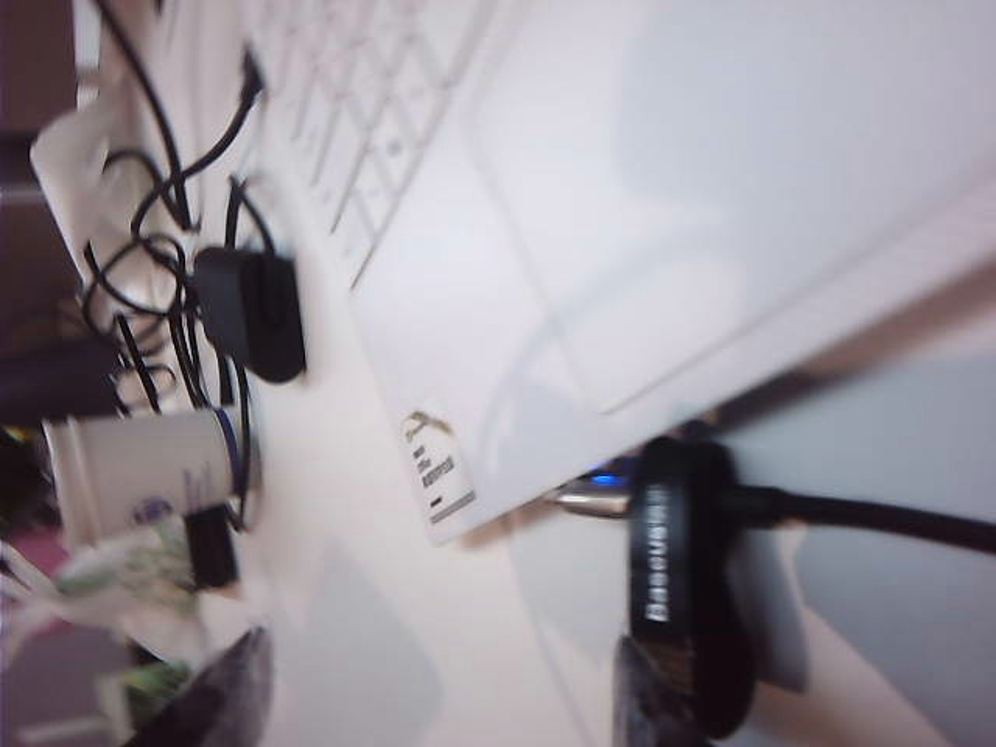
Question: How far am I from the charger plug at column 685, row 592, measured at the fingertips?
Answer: 4.0 cm

